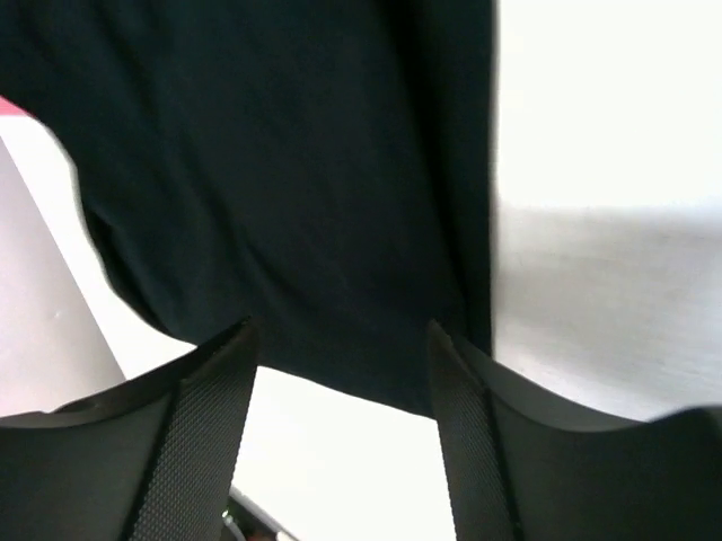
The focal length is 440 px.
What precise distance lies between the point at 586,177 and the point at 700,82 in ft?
0.116

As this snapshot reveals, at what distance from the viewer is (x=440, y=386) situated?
129mm

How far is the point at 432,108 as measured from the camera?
0.498 feet

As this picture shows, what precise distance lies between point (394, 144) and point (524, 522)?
129mm

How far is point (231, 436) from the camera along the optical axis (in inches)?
4.69

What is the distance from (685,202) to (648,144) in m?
0.019

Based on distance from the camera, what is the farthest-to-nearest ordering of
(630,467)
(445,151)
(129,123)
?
(129,123) > (445,151) > (630,467)

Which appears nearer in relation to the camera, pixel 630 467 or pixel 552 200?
pixel 630 467

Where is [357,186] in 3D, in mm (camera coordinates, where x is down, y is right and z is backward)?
(-37, -2, -182)

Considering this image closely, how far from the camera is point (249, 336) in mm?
137

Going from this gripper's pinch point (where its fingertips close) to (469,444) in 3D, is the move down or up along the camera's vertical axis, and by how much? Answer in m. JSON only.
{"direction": "down", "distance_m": 0.020}

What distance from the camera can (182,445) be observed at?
3.39 inches

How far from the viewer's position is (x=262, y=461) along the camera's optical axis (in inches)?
17.28

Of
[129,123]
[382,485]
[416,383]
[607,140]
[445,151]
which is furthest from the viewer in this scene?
[382,485]

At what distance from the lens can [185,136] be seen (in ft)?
0.767

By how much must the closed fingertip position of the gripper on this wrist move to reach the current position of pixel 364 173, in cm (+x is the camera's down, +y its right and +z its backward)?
(-5.8, 0.8, -2.7)

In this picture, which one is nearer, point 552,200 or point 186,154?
point 552,200

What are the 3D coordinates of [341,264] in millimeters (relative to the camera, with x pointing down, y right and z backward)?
(-6, -9, -206)

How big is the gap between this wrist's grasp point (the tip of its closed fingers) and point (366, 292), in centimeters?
5.9

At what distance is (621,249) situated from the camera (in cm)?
13.9

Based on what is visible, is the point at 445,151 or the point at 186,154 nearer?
the point at 445,151

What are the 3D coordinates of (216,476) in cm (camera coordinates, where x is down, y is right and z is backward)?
(4.8, -3.5, -10.6)

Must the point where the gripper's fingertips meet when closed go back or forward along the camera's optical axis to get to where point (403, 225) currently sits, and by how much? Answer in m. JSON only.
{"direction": "forward", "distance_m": 0.028}

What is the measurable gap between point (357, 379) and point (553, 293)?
117 millimetres

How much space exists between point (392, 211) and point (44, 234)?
26.45 inches

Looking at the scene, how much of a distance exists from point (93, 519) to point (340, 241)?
149 mm

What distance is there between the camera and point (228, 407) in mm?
115
